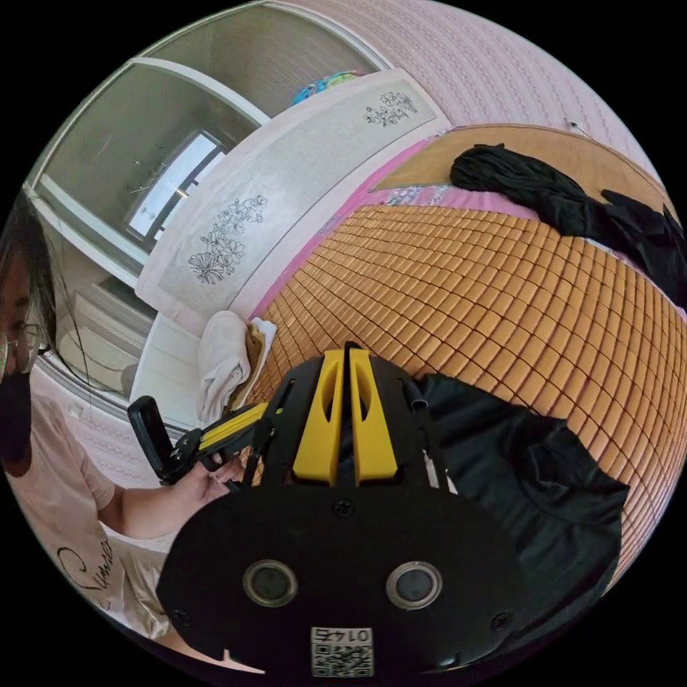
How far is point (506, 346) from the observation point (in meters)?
0.224

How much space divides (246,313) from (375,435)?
3.259ft

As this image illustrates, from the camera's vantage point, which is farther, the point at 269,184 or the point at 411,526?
the point at 269,184

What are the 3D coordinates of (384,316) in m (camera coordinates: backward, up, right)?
(-0.386, 0.068, 0.077)

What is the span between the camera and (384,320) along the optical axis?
1.245 feet

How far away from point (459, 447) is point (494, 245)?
36.2cm

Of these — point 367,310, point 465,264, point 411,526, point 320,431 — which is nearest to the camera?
point 411,526

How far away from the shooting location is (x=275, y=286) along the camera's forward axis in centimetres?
85.6

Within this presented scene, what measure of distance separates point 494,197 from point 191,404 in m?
1.928

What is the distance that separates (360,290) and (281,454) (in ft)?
1.473

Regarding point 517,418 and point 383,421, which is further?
point 517,418

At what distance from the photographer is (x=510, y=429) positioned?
17.0 cm

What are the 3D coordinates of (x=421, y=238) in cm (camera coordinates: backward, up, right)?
(-41.8, 26.9, 18.4)

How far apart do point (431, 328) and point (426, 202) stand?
0.461m

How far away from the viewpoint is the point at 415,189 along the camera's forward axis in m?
0.554

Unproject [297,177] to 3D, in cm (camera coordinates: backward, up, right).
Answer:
(-68.9, 77.6, -21.4)

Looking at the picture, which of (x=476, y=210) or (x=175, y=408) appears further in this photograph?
(x=175, y=408)

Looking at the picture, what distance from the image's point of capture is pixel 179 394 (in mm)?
1140

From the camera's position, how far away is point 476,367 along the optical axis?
24.0 cm

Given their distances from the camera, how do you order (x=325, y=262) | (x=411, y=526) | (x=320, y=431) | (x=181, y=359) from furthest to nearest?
1. (x=181, y=359)
2. (x=325, y=262)
3. (x=320, y=431)
4. (x=411, y=526)

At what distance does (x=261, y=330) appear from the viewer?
1.966 ft

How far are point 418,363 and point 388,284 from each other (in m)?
0.204

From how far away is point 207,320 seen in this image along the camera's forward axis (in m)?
0.836
